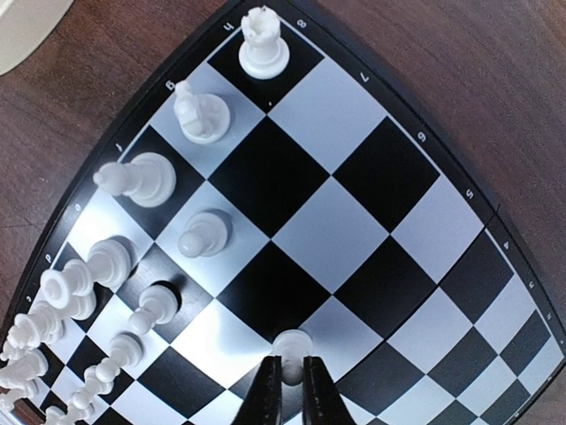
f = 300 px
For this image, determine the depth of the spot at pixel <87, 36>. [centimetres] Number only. 11.3
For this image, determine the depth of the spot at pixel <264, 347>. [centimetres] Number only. 11.1
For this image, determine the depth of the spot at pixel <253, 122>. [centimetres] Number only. 10.3
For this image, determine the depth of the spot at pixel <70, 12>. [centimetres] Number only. 11.0
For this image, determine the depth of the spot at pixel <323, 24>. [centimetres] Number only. 10.0
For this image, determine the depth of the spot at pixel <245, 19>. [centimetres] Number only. 7.3
